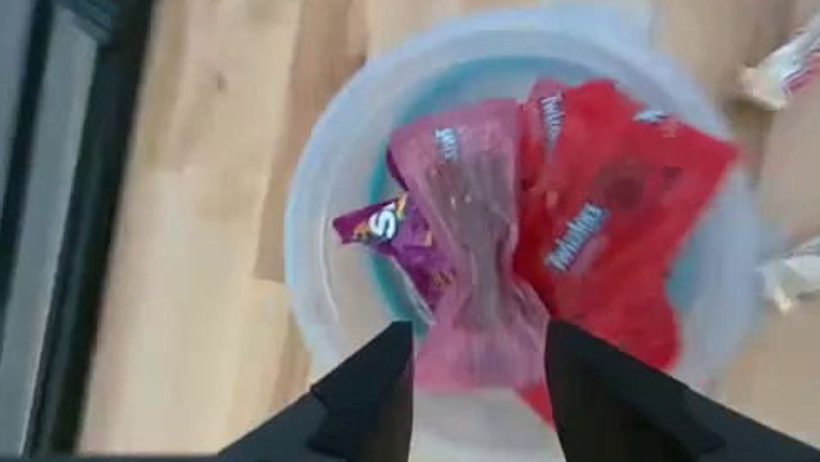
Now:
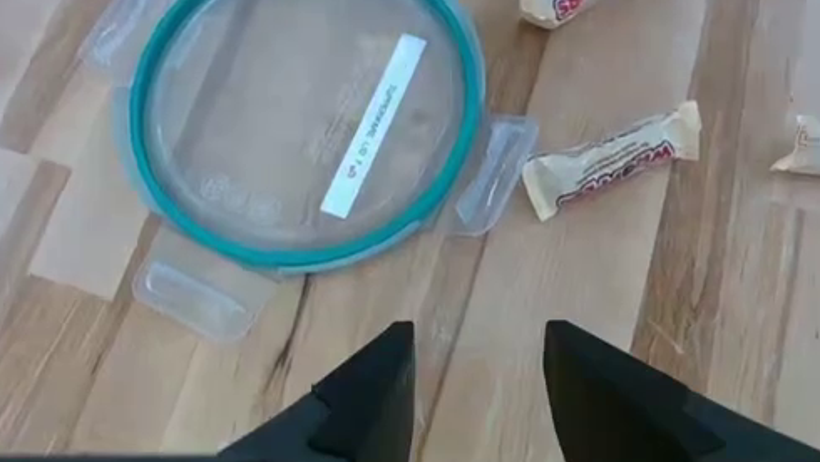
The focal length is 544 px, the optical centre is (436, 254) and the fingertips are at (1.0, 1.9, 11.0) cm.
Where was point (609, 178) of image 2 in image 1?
out of view
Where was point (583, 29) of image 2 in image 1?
[813, 98]
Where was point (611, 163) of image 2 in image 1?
out of view
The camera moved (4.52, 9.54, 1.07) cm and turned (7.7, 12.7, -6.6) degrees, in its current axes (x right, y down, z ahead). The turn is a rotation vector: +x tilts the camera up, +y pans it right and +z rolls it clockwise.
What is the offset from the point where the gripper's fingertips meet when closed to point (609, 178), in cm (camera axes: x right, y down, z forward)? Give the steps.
Same point in image 1: out of view, so can't triangulate
Depth ≈ 25.2 cm
Right of the camera = (x − centre x) × depth / focal length = (609 − 436) × 25.2 / 544 = 8.0 cm
Down from the camera = (y − centre y) × depth / focal length = (178 − 254) × 25.2 / 544 = -3.5 cm
Offset = (right, down, depth) − fingertips = (8.0, -3.5, 25.2) − (1.0, 1.9, 11.0) = (7.0, -5.4, 14.2) cm
Would closing now pinch that exact spot? no
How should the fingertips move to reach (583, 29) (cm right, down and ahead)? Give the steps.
Same point in image 1: (813, 98)
Lens distortion: small
Corrected for the turn = (813, 98) rotated by (-7.7, -12.7, 6.6) degrees = (659, 219)
Shift in y = 219 − 29 = 190 px
Pixels from centre = 219 − 254 = -35 px
Depth = (focal length × move down − pixels from centre × move ahead) / shift = (544 × 9.54 − (-35) × 1.07) / 190 = (5189.76 − (-37.45)) / 190 = 5227.21 / 190 = 27.5 cm
Right of the camera = (x − centre x) × depth / focal length = (583 − 436) × 27.5 / 544 = 7.4 cm
Down from the camera = (y − centre y) × depth / focal length = (29 − 254) × 27.5 / 544 = -11.4 cm
Offset = (right, down, depth) − fingertips = (7.4, -11.4, 27.5) − (1.0, 1.9, 11.0) = (6.4, -13.3, 16.5) cm
Would closing now pinch that exact spot? no
